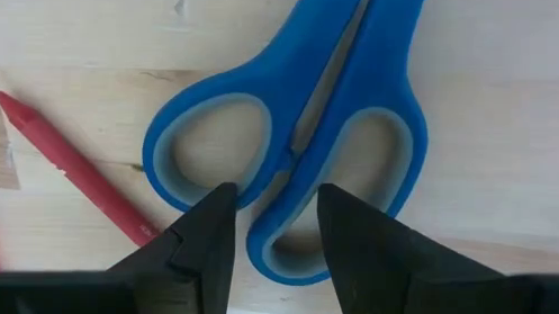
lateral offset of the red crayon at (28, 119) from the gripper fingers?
The off-center distance of the red crayon at (28, 119) from the gripper centerline is 3.2 in left.
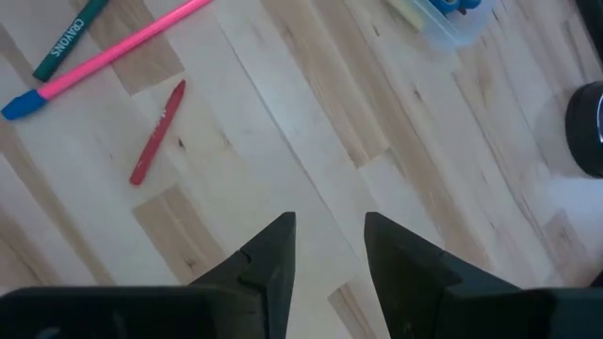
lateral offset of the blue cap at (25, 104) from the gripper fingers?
The off-center distance of the blue cap at (25, 104) from the gripper centerline is 7.7 in left.
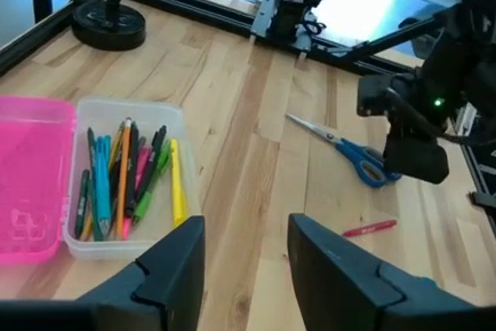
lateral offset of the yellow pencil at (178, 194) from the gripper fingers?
The off-center distance of the yellow pencil at (178, 194) from the gripper centerline is 2.1 in left.
